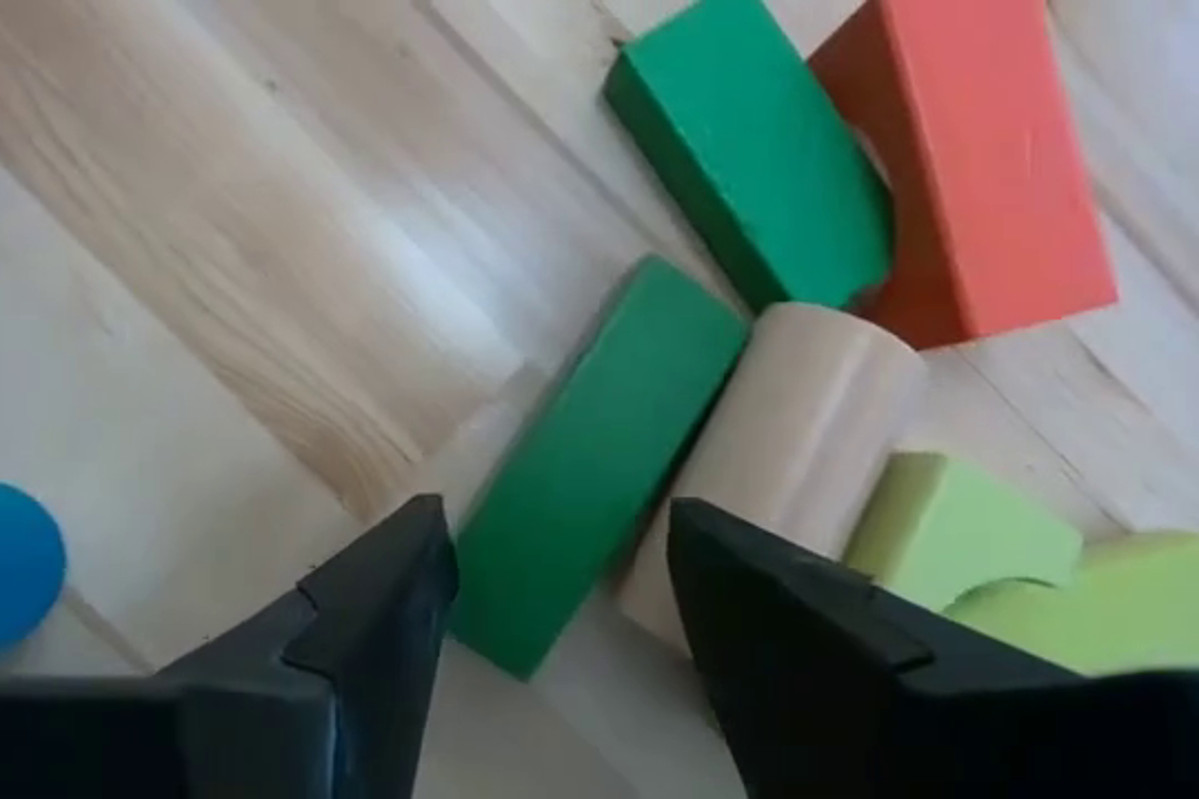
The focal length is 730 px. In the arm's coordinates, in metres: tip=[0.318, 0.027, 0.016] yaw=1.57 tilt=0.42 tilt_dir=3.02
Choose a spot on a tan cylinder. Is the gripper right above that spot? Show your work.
Tan cylinder: at (793, 453)
Spot straight below the gripper: (570, 518)
Error right in the image: about 0.033 m
Error up in the image: about 0.010 m
Image right, in the arm's axes = (cos(yaw), sin(yaw)) = (cos(1.57), sin(1.57)) = (0.001, 1.000)
Image up, in the arm's axes = (-sin(yaw), cos(yaw)) = (-1.000, 0.001)
Move = error right * image right + error up * image up = 0.033 * (0.001, 1.000) + 0.010 * (-1.000, 0.001) = (-0.010, 0.033) m
New position = tip + move = (0.318, 0.027) + (-0.010, 0.033) = (0.308, 0.060) m
Length of the move = sqrt((-0.010)^2 + 0.033^2) = 0.034 m
Lined up (within 0.02 m)? 0.034 >= 0.02, so no
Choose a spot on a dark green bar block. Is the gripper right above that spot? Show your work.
Dark green bar block: at (593, 469)
Spot straight below the gripper: (570, 518)
Error right in the image: about 0.004 m
Error up in the image: about 0.008 m
Image right, in the arm's axes = (cos(yaw), sin(yaw)) = (cos(1.57), sin(1.57)) = (0.001, 1.000)
Image up, in the arm's axes = (-sin(yaw), cos(yaw)) = (-1.000, 0.001)
Move = error right * image right + error up * image up = 0.004 * (0.001, 1.000) + 0.008 * (-1.000, 0.001) = (-0.008, 0.004) m
New position = tip + move = (0.318, 0.027) + (-0.008, 0.004) = (0.310, 0.031) m
Length of the move = sqrt((-0.008)^2 + 0.004^2) = 0.009 m
Lined up (within 0.02 m)? 0.009 < 0.02, so yes
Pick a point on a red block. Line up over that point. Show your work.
Red block: at (960, 156)
Spot straight below the gripper: (570, 518)
Error right in the image: about 0.059 m
Error up in the image: about 0.056 m
Image right, in the arm's axes = (cos(yaw), sin(yaw)) = (cos(1.57), sin(1.57)) = (0.001, 1.000)
Image up, in the arm's axes = (-sin(yaw), cos(yaw)) = (-1.000, 0.001)
Move = error right * image right + error up * image up = 0.059 * (0.001, 1.000) + 0.056 * (-1.000, 0.001) = (-0.056, 0.059) m
New position = tip + move = (0.318, 0.027) + (-0.056, 0.059) = (0.262, 0.086) m
Length of the move = sqrt((-0.056)^2 + 0.059^2) = 0.081 m
Already lined up (within 0.02 m)? 0.081 >= 0.02, so no
